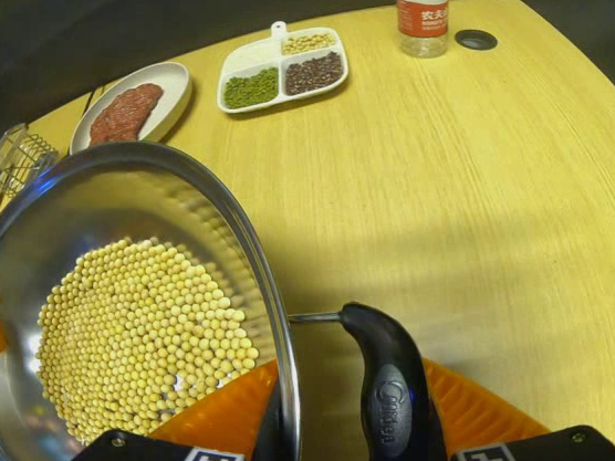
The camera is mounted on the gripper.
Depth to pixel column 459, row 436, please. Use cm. 7.6 centimetres or so.
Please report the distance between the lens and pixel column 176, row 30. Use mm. Approximately 453 millimetres.
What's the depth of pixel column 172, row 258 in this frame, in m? Around 0.210 metres.
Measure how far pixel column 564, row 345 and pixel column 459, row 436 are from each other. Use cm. The distance is about 17.7 centimetres.
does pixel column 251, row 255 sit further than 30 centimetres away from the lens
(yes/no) no
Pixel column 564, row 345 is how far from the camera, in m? I'd estimate 0.187 metres.
